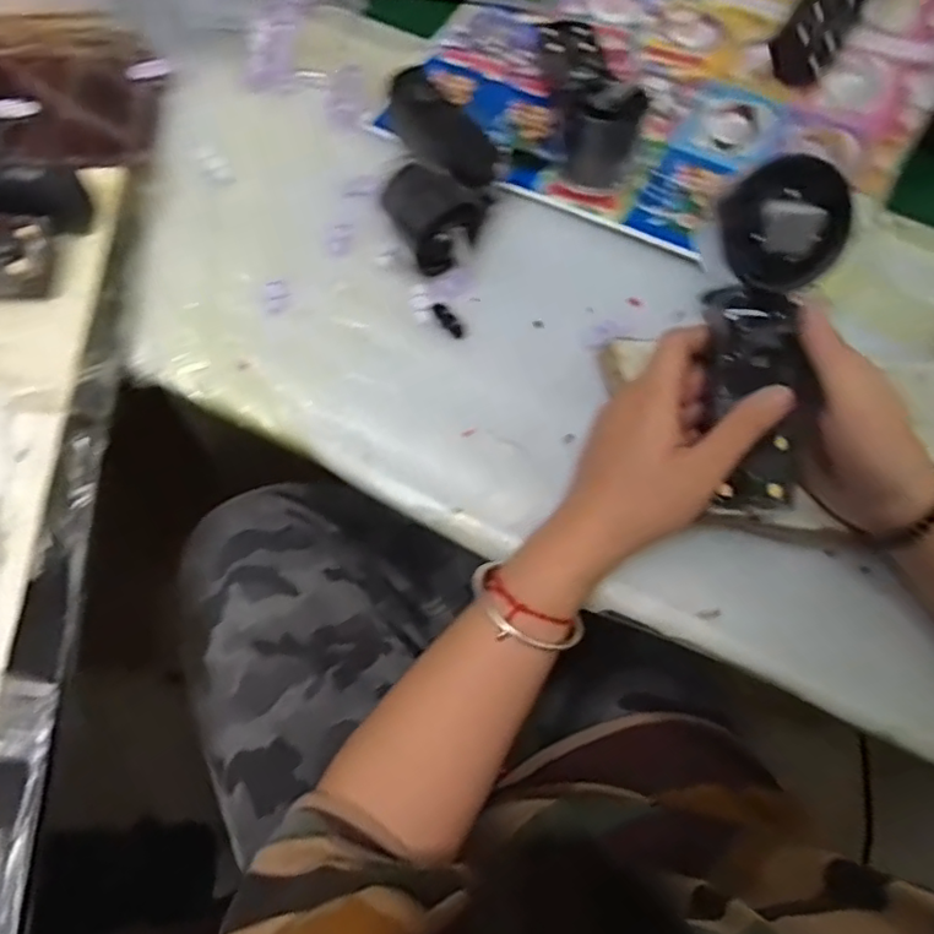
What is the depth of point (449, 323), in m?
0.444
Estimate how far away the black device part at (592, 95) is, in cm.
49.3
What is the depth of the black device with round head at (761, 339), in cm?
34.5
